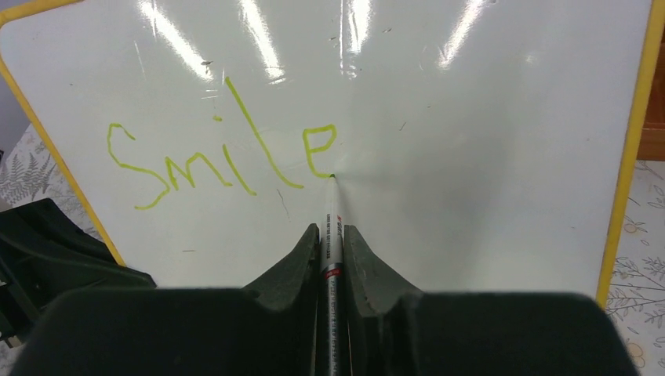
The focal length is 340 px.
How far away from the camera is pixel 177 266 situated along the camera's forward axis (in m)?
0.266

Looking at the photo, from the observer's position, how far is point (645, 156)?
0.973 ft

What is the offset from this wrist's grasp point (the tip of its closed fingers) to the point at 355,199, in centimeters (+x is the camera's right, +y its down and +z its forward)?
(1.3, -1.4, 5.7)

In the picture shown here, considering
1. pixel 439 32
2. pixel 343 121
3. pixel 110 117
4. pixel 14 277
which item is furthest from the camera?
pixel 14 277

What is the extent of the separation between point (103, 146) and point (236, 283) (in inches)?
5.25

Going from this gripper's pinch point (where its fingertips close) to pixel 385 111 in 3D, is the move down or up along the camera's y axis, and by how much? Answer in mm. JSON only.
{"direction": "up", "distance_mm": 60}

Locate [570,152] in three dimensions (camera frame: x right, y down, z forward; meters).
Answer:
(0.119, -0.020, 0.170)

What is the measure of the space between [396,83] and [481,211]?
0.090 metres

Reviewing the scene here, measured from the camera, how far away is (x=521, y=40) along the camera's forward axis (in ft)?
0.493

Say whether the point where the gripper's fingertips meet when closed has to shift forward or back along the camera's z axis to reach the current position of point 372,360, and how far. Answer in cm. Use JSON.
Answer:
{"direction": "back", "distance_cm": 9.3}

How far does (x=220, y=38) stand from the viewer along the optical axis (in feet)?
0.568

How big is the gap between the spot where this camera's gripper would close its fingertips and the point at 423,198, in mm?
73

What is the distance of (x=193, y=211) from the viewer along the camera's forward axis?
0.235 metres

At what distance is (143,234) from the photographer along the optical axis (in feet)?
0.836

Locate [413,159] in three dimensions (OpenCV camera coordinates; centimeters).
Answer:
(4.3, -1.8, 18.7)

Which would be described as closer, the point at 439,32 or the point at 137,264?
the point at 439,32

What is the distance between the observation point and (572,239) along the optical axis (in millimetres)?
195

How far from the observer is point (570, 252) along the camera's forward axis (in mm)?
199

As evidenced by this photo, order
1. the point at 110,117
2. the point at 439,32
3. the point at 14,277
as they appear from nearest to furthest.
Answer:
the point at 439,32, the point at 110,117, the point at 14,277

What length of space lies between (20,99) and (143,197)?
0.094 meters

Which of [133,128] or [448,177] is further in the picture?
[133,128]

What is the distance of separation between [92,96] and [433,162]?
20.7 cm

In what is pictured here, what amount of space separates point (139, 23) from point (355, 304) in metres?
0.188

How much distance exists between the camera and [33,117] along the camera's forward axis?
0.713 ft

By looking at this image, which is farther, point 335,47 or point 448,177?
point 448,177

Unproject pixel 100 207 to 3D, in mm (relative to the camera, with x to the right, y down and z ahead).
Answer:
(-174, 12, 249)

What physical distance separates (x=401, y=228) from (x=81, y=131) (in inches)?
8.49
